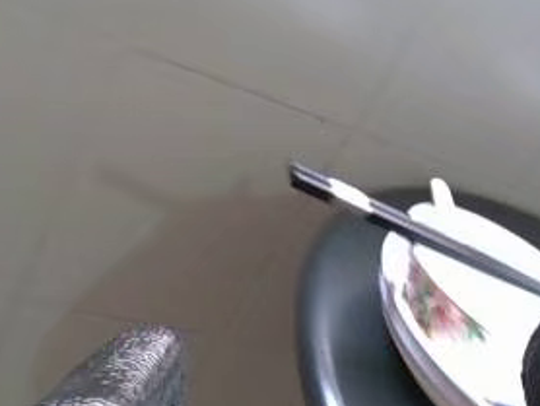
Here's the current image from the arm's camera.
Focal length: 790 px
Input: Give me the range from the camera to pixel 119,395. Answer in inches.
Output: 2.9 in
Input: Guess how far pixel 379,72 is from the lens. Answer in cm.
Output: 58.8 cm
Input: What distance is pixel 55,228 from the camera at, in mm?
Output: 590 mm
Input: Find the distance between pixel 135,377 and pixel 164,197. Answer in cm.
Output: 52.5 cm
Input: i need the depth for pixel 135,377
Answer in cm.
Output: 7.9 cm
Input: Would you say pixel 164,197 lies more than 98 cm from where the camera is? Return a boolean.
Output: False
